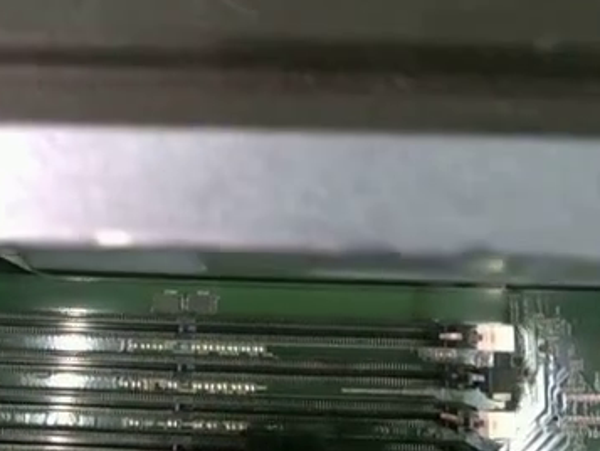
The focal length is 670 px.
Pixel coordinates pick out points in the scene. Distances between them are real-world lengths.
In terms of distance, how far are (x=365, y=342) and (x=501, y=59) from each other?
0.498 feet

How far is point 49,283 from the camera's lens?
182 millimetres

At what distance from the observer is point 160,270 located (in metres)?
0.18

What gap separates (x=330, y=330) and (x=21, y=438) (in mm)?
89

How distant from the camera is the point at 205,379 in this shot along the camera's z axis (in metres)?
0.18

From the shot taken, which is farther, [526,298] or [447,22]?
[526,298]

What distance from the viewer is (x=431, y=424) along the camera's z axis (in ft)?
0.59

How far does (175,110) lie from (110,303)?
0.15 metres

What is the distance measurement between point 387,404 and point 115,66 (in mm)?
160

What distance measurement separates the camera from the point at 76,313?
0.18 meters

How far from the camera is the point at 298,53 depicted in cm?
3.6

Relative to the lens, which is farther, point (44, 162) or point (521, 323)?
point (521, 323)

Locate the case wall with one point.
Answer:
[247, 12]

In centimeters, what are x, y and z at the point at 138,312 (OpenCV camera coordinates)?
(-4.5, 2.4, 18.1)

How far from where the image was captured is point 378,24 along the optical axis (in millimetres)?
36

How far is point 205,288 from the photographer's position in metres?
0.18

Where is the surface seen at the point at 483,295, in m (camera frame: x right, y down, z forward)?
(0.050, 0.019, 0.188)
